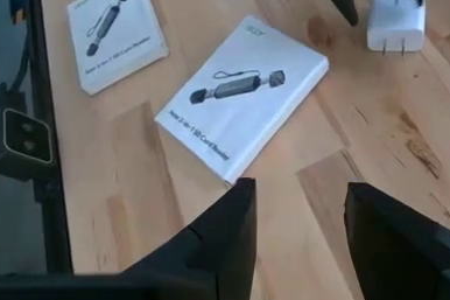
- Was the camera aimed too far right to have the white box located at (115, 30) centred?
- yes
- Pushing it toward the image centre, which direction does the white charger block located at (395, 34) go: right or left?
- left
